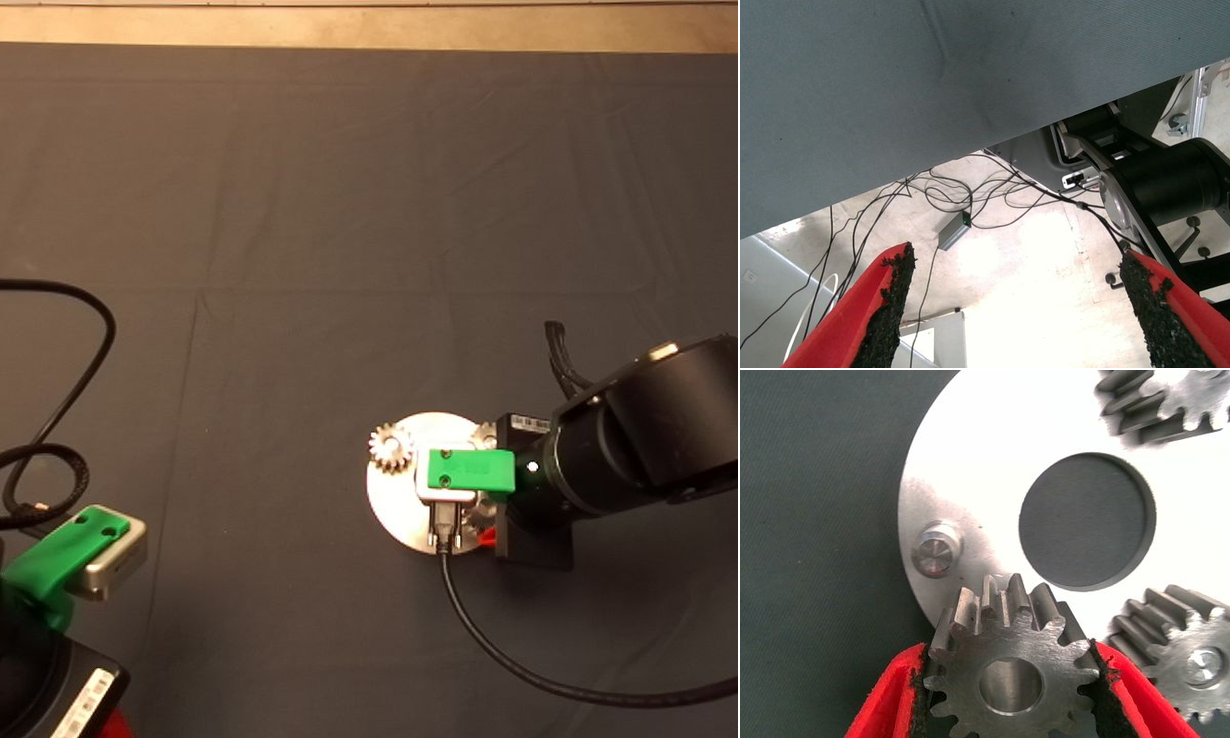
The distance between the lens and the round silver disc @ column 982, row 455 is 0.124 m.
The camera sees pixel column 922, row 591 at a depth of 0.133 m.
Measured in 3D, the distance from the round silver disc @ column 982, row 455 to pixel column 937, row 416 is 0.020 m.
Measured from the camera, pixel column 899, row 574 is 0.136 m away.
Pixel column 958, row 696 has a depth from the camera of 0.082 m.
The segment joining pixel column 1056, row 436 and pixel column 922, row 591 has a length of 0.072 m.
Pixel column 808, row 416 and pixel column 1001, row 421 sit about 0.068 m from each other.
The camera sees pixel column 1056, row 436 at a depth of 0.123 m.
